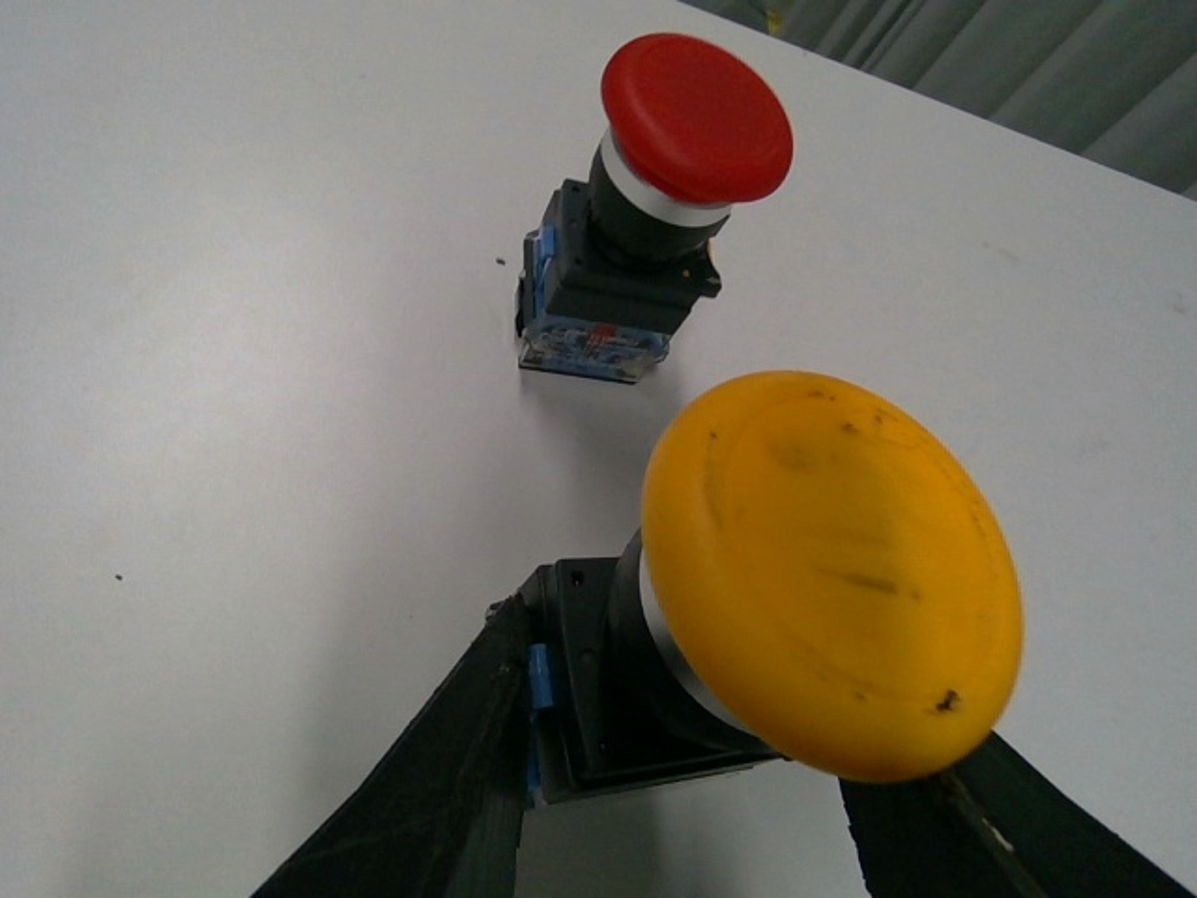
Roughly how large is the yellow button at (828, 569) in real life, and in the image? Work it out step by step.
Real size ≈ 3.7 cm
Edges: (710, 392), (956, 760)
Apparent size = √((956 - 710)² + (760 - 392)²) = 443 px
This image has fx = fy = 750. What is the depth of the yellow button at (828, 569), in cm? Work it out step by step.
Depth = focal length × real size / apparent size = 750 × 3.7 / 443 = 6.3 cm
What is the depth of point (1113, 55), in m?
0.788
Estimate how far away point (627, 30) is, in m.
0.250
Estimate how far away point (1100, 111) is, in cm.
80.9
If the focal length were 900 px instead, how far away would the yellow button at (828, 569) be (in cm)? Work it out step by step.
Depth = focal length × real size / apparent size = 900 × 3.7 / 443 = 7.5 cm
